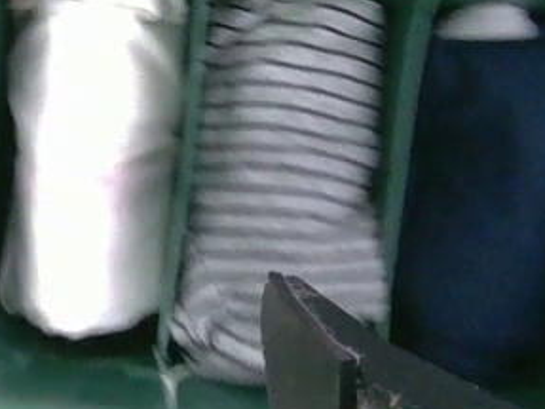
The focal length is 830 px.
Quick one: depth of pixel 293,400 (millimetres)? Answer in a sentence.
The distance between the lens and pixel 293,400 is 125mm.
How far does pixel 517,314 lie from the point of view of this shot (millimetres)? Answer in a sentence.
Seen from the camera, pixel 517,314 lies at a depth of 245mm.
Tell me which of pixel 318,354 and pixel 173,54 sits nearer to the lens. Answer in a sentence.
Between pixel 318,354 and pixel 173,54, the one closer to the camera is pixel 318,354.
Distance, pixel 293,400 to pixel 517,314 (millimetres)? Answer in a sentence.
A straight line from pixel 293,400 to pixel 517,314 would be 136mm long.
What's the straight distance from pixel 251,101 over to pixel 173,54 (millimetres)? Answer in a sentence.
The segment joining pixel 251,101 and pixel 173,54 has a length of 26mm.
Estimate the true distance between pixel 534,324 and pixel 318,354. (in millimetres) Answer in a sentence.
Pixel 534,324 and pixel 318,354 are 153mm apart.
